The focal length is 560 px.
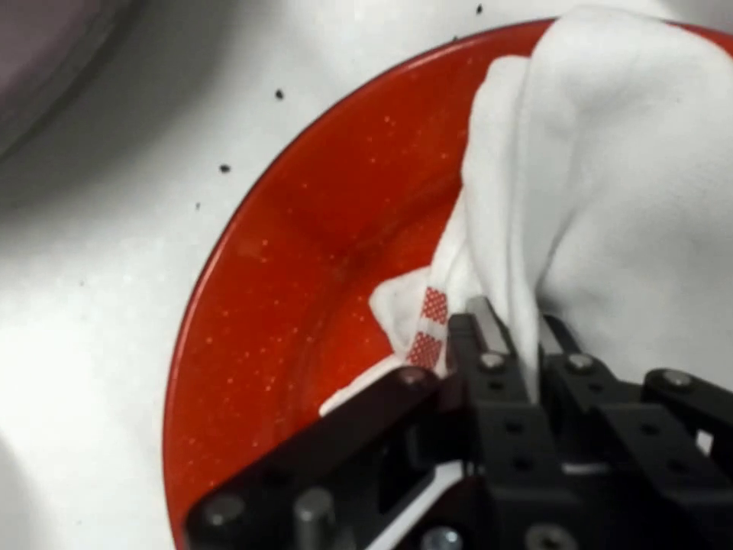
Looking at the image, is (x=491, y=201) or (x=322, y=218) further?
(x=322, y=218)

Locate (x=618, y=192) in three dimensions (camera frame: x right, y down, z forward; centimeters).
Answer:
(6.9, -2.3, 14.9)

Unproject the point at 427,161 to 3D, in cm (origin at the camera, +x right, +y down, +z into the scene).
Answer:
(1.9, -3.5, 17.4)

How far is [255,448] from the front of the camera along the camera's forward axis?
18.2 cm

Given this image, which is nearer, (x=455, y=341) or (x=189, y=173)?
(x=455, y=341)

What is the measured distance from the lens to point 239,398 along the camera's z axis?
0.177 m

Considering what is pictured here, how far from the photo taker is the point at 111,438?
0.203 m

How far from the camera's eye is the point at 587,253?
153 mm

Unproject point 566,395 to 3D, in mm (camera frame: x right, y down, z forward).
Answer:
(44, 27, 121)

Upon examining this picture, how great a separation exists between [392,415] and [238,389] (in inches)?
3.29

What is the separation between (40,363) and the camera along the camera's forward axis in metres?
0.203

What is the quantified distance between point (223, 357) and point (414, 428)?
0.257 ft

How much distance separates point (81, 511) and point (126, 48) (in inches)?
6.38

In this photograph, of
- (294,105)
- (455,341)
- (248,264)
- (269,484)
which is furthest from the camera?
(294,105)

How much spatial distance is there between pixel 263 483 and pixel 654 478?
61 mm

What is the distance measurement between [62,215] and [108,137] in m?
0.031

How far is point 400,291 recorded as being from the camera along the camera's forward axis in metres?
0.179

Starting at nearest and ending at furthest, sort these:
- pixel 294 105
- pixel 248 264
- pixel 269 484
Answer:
pixel 269 484, pixel 248 264, pixel 294 105

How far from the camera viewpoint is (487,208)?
0.150m

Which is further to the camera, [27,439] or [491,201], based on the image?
[27,439]

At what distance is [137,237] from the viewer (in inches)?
7.82

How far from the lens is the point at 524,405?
0.103 meters
